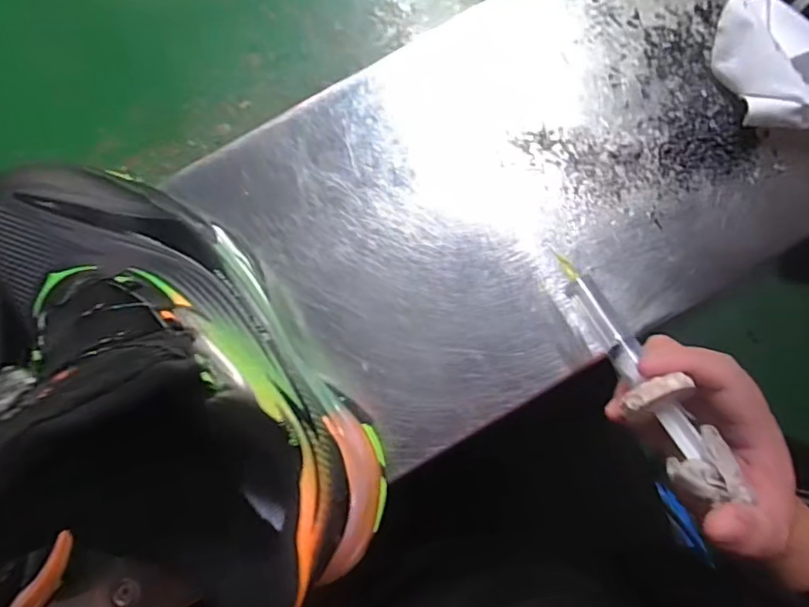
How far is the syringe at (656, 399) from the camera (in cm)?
27.2
